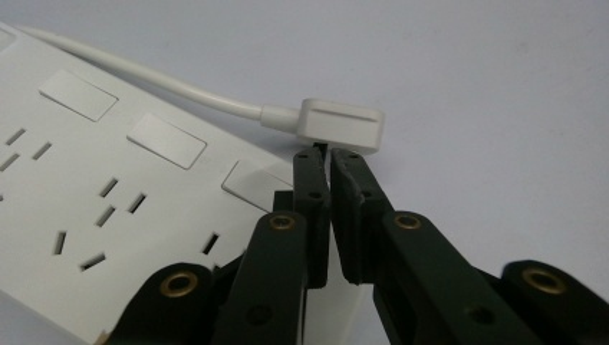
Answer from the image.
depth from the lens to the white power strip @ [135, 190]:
12 cm
